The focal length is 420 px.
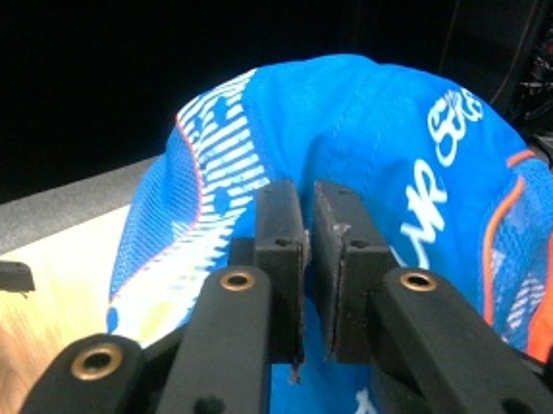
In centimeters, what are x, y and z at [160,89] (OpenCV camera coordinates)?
(-35.2, -35.8, 125.2)

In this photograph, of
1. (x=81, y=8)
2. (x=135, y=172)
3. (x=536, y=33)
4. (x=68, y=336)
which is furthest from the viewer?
(x=135, y=172)

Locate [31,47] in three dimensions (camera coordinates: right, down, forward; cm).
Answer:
(-60.3, -39.4, 99.5)

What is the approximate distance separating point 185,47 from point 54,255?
918mm

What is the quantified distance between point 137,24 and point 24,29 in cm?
27.5

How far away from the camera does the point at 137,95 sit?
1224 millimetres

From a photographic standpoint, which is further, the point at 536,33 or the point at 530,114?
the point at 530,114

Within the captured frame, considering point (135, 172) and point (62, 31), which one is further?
point (135, 172)

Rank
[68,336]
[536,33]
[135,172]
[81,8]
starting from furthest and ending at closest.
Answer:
[135,172]
[536,33]
[81,8]
[68,336]

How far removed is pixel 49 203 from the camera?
4.271 ft

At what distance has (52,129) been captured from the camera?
1153 mm

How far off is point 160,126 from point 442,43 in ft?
3.106

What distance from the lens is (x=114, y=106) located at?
1.207 m

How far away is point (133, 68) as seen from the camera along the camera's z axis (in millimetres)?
1169

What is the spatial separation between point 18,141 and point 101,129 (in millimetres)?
222

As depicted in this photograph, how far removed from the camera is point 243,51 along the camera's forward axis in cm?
132.3

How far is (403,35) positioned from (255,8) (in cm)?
53.3

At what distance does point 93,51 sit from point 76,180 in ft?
1.377

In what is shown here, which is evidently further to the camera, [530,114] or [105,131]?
[530,114]

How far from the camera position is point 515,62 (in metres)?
1.237

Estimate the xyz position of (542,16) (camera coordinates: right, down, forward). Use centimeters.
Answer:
(72.3, -52.0, 114.8)

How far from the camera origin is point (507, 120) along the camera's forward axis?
4.915 feet

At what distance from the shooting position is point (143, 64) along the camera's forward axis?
117.5 cm
